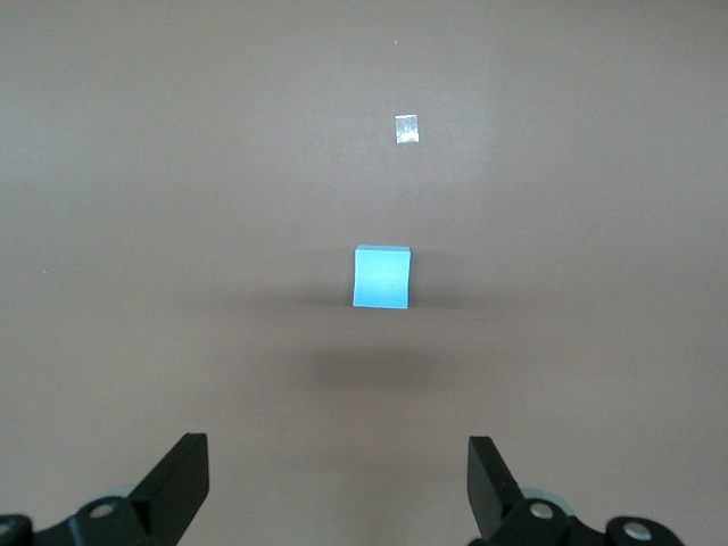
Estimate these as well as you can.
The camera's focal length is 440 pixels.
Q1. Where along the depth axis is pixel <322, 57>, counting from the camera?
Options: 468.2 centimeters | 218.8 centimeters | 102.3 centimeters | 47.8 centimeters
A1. 47.8 centimeters

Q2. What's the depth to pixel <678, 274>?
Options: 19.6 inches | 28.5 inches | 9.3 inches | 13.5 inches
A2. 19.6 inches

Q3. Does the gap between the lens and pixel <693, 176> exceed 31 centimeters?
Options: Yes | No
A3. Yes

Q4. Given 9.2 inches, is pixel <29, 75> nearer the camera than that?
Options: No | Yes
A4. No

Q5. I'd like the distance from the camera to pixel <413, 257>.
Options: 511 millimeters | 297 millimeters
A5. 511 millimeters

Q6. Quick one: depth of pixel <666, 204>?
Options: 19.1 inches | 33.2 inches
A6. 19.1 inches

